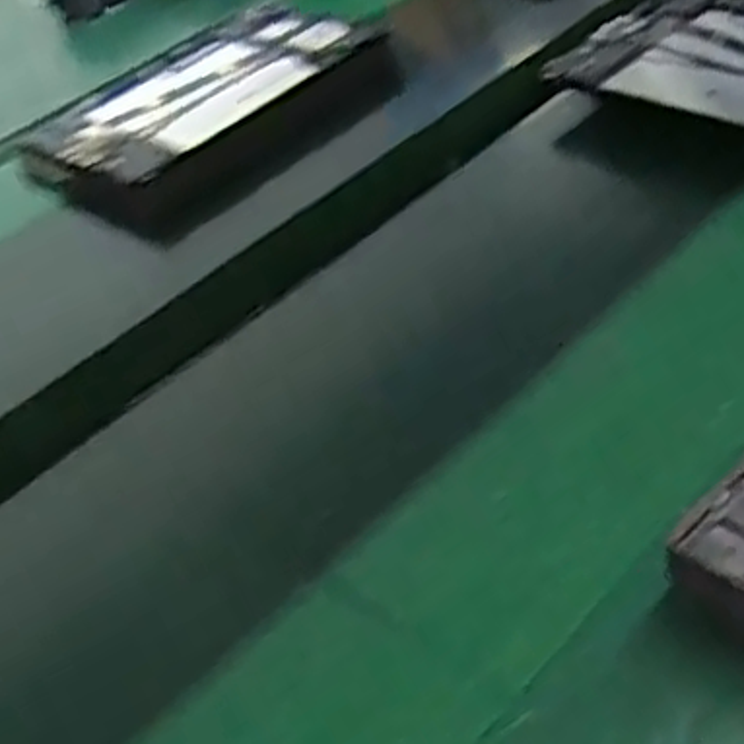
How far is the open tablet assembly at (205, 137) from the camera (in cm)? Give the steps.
Edge pixels: (69, 202), (363, 21)
Real span ≈ 25.5 cm
Span in the image = √((363 − 69)² + (202 − 21)²) = 345 px
Focal length ≈ 1120 px
Depth = focal length × real span ÷ span in the image = 1120 × 25.5 ÷ 345 = 82.8 cm
